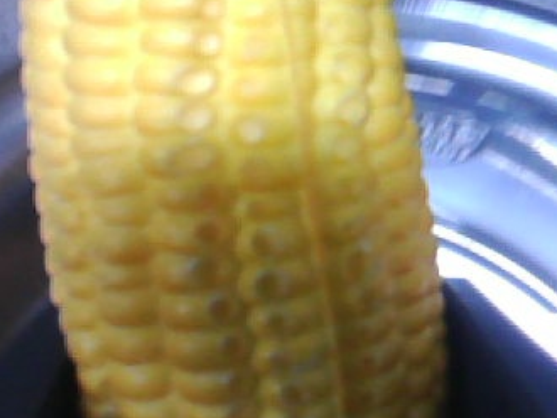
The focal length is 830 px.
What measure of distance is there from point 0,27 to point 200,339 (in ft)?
0.850

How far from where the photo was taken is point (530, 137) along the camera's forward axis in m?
0.189

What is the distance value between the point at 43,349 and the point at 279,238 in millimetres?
31

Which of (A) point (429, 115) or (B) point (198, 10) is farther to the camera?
(A) point (429, 115)

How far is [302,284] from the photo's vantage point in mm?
92

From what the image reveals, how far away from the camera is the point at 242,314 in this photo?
0.092m

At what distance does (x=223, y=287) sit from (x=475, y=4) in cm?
10.8

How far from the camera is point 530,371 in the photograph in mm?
92

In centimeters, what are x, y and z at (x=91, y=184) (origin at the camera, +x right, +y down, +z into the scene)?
(-2.0, -0.3, 9.1)

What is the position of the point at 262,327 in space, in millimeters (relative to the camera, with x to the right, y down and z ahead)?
(-2, 13, 92)

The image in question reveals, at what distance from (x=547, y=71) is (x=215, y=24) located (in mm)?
112

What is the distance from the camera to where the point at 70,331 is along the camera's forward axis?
9.8cm

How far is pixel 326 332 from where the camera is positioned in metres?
0.094

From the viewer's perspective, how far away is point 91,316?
0.312 ft

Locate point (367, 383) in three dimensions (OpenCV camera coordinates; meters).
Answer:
(0.010, 0.020, 0.097)

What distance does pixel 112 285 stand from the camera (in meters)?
0.093

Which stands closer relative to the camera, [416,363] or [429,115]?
[416,363]

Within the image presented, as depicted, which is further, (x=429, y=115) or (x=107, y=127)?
(x=429, y=115)

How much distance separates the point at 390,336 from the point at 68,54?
4.8 cm

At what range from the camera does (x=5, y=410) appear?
87mm

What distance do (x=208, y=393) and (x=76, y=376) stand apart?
1.7cm
